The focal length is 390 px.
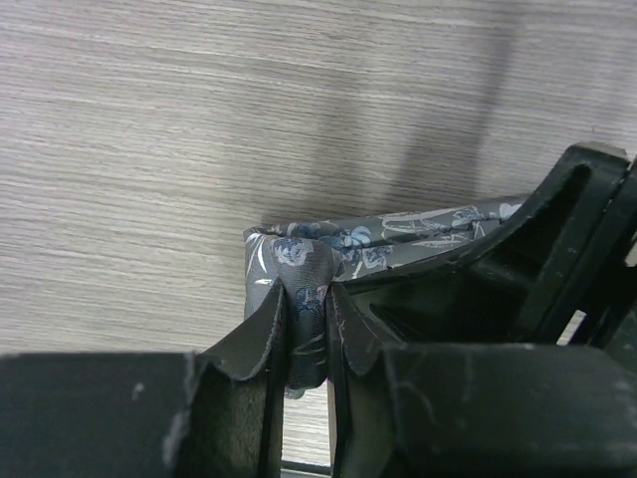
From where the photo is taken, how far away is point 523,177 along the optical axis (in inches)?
7.86

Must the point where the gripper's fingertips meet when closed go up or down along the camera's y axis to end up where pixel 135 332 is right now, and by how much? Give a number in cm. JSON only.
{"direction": "down", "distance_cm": 3.5}

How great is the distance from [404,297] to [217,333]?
5.06 inches

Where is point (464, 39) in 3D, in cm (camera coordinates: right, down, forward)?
(6.9, -9.6, 18.5)

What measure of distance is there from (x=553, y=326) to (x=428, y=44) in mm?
147

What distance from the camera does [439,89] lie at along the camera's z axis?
0.190m

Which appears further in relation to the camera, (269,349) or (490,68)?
(490,68)

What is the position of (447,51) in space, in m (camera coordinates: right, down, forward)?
(0.061, -0.091, 0.186)

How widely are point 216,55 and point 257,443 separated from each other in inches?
7.11

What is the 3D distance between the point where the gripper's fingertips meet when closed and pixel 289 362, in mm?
31

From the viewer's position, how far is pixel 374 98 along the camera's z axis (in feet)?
0.630

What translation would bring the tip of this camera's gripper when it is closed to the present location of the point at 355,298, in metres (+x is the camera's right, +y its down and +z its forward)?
(0.018, 0.004, 0.005)

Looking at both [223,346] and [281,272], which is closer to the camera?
[223,346]

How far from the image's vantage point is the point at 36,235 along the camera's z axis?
21.3cm

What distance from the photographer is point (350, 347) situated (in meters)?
0.084

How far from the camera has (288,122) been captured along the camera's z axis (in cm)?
19.6

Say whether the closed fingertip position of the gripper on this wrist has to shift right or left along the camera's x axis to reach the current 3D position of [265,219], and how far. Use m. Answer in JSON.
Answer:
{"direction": "left", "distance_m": 0.025}

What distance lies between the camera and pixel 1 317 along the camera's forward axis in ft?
0.741

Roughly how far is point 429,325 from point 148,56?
179 millimetres

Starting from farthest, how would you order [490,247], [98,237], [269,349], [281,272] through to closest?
[98,237]
[281,272]
[490,247]
[269,349]

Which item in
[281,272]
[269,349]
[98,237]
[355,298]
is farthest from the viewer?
[98,237]

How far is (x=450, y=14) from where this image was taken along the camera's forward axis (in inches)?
7.17

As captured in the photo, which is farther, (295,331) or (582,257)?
(295,331)

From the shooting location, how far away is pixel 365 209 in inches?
8.10

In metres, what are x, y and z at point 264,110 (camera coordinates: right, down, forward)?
(-0.028, -0.065, 0.195)

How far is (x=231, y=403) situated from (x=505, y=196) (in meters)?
0.193

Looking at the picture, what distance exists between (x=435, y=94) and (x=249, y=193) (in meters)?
0.106
